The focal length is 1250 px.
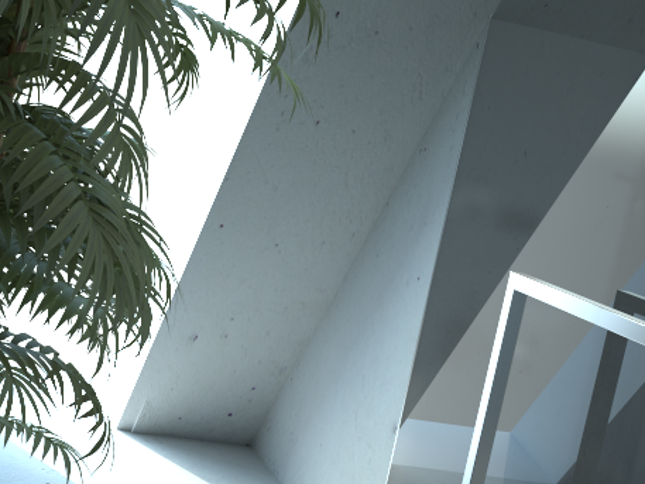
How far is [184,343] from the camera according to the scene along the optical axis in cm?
358

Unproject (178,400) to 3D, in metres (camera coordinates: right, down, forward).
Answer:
(-0.43, 0.48, 3.76)

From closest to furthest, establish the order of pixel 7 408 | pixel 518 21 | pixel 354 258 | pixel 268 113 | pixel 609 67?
1. pixel 7 408
2. pixel 609 67
3. pixel 518 21
4. pixel 268 113
5. pixel 354 258

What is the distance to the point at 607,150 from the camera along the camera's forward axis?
235 centimetres

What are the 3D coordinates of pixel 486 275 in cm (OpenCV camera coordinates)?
(35, 7, 271)

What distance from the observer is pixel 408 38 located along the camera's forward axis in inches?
114

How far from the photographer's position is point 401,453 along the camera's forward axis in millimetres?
2952

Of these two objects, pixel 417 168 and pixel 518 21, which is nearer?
pixel 518 21

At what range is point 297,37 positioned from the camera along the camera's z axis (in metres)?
2.85

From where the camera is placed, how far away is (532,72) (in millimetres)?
2662

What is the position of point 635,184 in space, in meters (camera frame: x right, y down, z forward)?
(0.55, -0.10, 2.25)

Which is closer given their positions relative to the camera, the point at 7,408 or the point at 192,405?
the point at 7,408

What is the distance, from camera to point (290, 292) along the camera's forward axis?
11.4 feet

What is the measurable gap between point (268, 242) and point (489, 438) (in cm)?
112

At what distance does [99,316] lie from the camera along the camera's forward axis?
5.15ft

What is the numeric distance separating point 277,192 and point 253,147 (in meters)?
0.17

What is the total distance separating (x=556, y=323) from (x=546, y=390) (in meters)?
0.13

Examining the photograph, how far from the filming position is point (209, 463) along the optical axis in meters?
3.70

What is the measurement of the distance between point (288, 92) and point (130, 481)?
3.83 feet

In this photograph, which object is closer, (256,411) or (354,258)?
(354,258)

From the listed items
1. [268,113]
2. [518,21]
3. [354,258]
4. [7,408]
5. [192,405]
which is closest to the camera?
[7,408]

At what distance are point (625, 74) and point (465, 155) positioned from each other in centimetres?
61

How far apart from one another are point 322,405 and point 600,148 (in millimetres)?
1352
